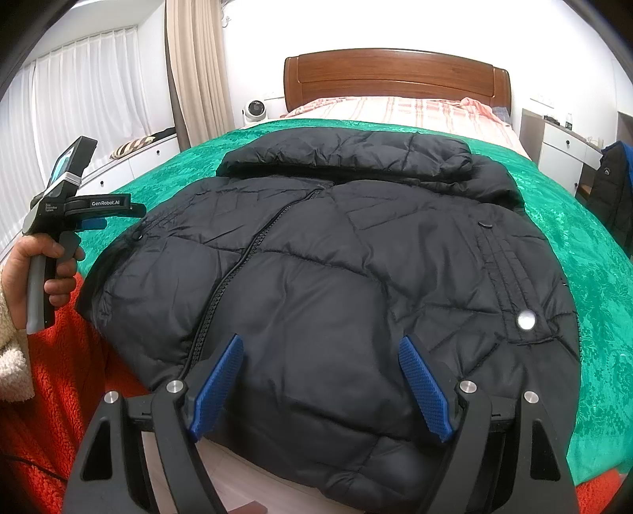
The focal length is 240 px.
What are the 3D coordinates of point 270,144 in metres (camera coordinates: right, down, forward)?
(-0.088, -0.218, 0.375)

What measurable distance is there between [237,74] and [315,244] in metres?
2.701

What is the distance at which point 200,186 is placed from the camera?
1.165 feet

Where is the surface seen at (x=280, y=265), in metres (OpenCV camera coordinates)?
(-0.028, -0.004, 0.167)

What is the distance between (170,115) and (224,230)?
2516mm

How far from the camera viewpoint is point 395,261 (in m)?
0.157

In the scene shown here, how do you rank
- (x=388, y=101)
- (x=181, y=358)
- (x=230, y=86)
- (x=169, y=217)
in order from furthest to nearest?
(x=230, y=86)
(x=388, y=101)
(x=169, y=217)
(x=181, y=358)

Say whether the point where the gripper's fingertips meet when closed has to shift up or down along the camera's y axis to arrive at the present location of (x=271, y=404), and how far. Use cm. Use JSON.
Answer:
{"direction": "down", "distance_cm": 3.0}

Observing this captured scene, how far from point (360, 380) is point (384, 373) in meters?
0.013

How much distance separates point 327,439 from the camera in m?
0.098

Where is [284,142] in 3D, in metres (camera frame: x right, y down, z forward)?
(-0.062, -0.219, 0.373)

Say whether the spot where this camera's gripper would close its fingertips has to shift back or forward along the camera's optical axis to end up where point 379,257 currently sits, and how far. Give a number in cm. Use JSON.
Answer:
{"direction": "forward", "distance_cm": 3.0}

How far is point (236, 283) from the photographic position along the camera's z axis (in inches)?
6.42

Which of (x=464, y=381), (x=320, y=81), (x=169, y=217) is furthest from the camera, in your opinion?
(x=320, y=81)

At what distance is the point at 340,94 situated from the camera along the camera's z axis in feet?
5.224

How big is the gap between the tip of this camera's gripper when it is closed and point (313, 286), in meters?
0.034

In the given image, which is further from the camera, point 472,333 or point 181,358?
point 181,358

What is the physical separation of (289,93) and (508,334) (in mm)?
2303

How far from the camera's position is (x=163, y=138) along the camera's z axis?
163.4cm

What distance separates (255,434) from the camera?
10.2cm

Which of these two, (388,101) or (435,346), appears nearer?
(435,346)

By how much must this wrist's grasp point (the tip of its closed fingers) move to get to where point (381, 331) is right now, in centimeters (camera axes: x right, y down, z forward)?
(3.2, -0.4, -0.2)

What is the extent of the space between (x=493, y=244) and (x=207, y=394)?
0.216m

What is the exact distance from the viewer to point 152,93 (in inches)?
62.92

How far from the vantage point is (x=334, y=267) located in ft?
0.521

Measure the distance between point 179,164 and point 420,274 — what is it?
2.638 ft

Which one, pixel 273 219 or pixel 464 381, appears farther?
pixel 273 219
